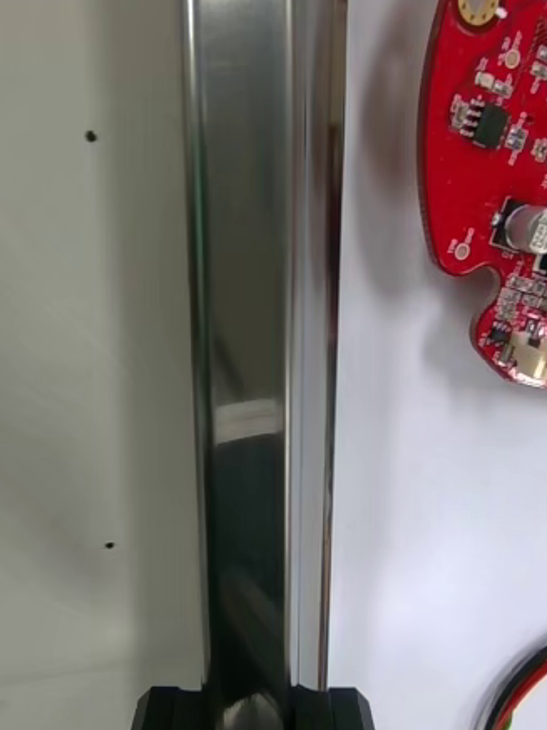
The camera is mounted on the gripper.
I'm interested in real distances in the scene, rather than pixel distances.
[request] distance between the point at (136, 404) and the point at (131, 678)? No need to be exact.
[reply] approximately 2 inches
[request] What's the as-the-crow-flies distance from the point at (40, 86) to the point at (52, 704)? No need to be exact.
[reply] approximately 4 inches
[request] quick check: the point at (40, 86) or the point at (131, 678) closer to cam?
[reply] the point at (40, 86)
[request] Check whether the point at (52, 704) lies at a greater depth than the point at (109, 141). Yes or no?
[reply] yes
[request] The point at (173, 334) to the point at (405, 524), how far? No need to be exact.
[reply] approximately 2 inches
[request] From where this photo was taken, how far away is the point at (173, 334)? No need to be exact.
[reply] approximately 4 inches
